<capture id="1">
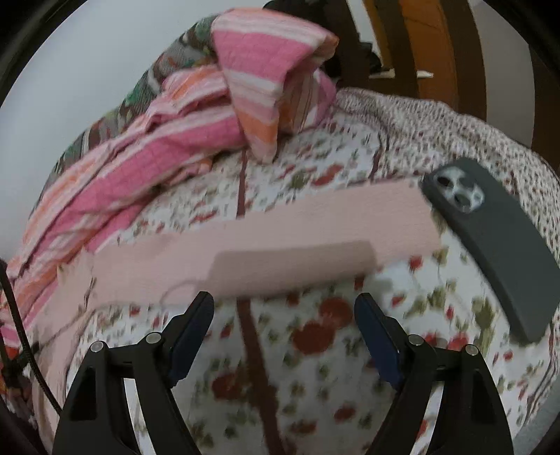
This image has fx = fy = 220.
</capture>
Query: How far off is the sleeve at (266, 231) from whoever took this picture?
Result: about 179 mm
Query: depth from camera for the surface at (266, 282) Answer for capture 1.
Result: about 136 mm
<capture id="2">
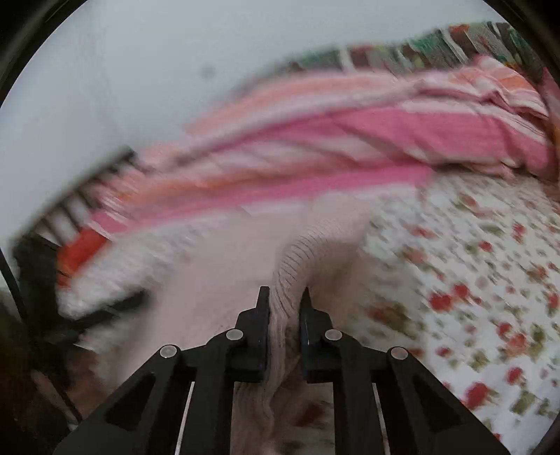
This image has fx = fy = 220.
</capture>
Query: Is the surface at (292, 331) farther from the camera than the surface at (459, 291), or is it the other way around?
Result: the surface at (459, 291)
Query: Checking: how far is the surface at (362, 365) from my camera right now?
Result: about 61 mm
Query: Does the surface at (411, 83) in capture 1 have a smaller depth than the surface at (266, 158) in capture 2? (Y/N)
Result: Y
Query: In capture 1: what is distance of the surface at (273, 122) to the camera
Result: about 241 mm
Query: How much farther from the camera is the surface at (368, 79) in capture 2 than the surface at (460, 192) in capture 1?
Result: 176 mm
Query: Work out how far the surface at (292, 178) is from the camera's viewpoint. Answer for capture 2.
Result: about 396 mm
